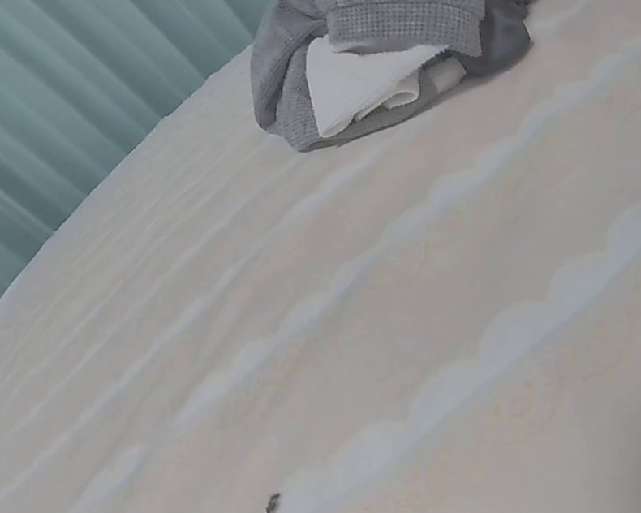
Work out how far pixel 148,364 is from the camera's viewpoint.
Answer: 0.235m or so.
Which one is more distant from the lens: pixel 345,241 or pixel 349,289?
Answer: Pixel 345,241, I'd say.
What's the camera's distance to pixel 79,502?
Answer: Its depth is about 0.178m.
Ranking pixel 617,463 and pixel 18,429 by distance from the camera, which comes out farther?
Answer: My answer is pixel 18,429.
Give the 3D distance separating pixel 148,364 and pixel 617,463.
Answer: That's roughly 0.233m.
